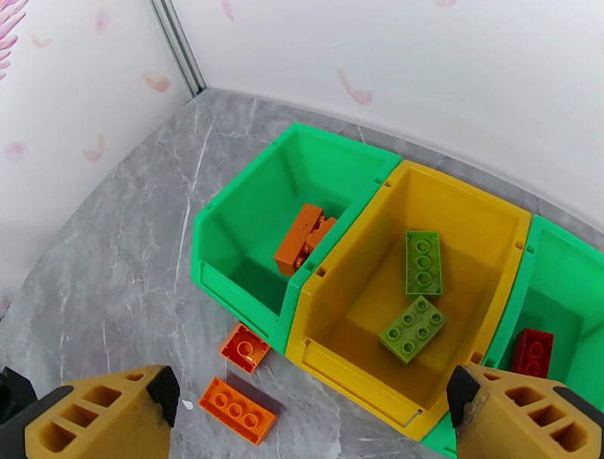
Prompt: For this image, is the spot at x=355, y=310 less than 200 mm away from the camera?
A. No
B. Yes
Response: A

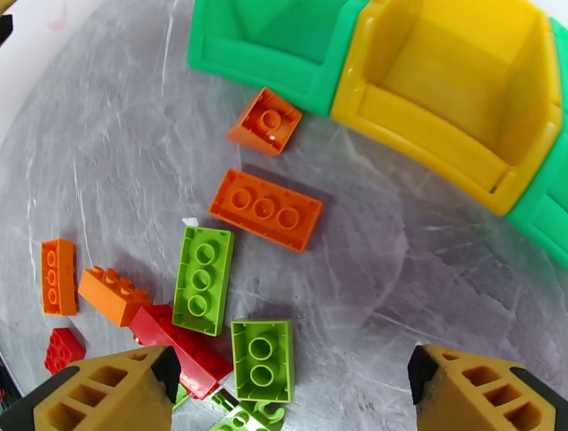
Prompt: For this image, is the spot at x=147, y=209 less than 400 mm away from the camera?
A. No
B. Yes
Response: B

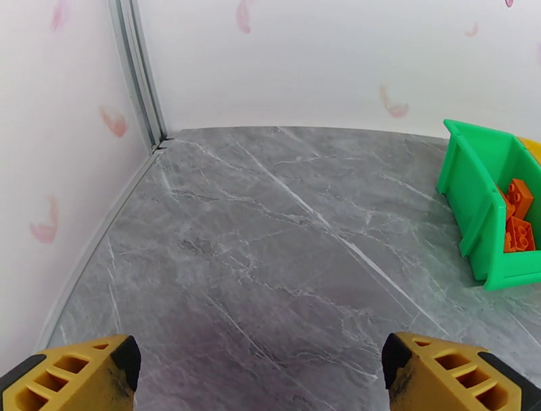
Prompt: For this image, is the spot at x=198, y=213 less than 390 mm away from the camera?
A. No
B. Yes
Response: B

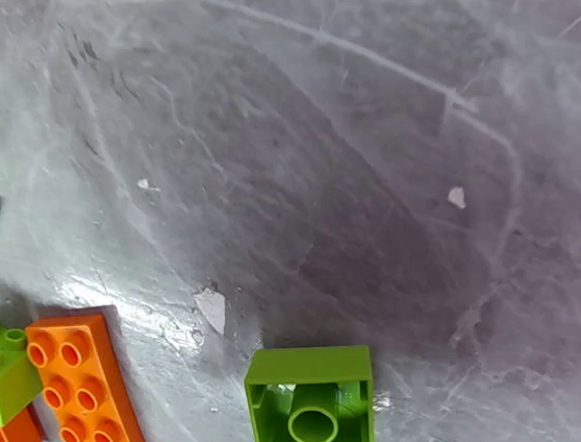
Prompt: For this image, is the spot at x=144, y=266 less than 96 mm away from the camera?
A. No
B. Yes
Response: A

